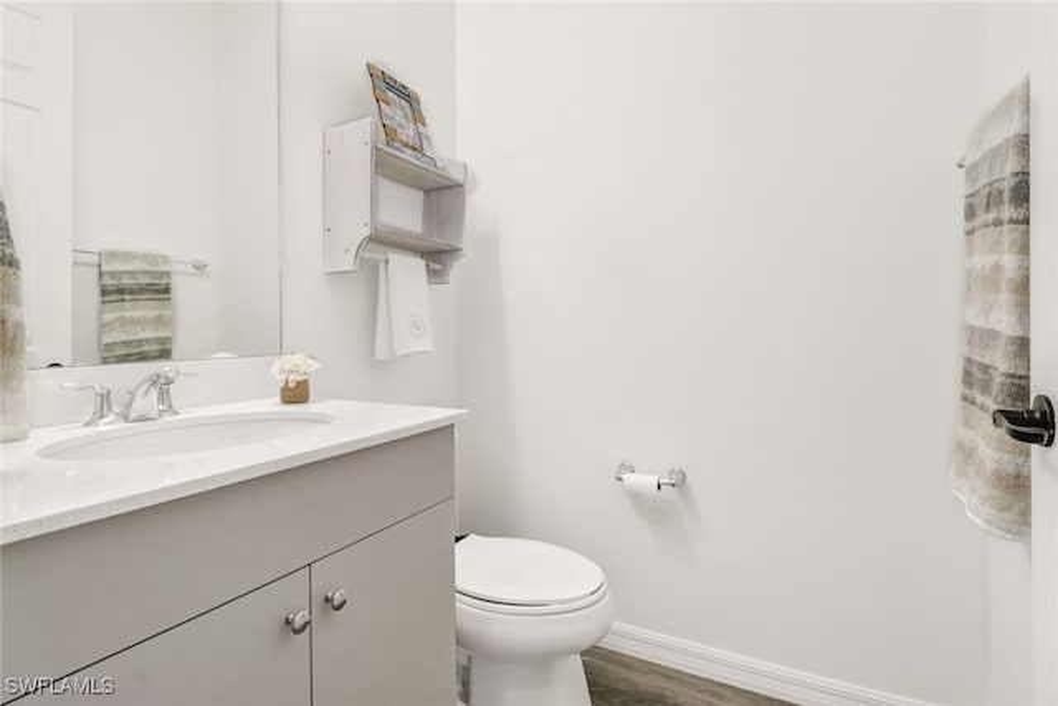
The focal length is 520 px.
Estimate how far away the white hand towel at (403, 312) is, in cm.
155.9
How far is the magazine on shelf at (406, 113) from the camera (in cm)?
153.0
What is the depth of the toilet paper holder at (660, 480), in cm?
160.6
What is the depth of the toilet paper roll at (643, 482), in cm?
160.5
